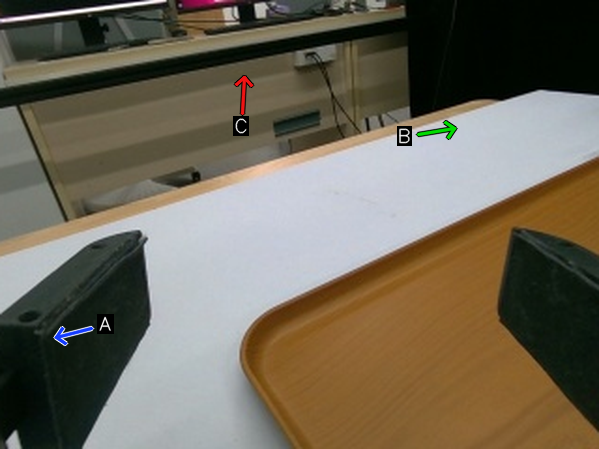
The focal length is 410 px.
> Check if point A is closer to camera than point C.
yes
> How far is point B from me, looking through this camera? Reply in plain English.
From where the picture was taken, point B is about 52.4 centimetres away.
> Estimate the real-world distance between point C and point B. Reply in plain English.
The straight-line distance between point C and point B is 103.8 centimetres.
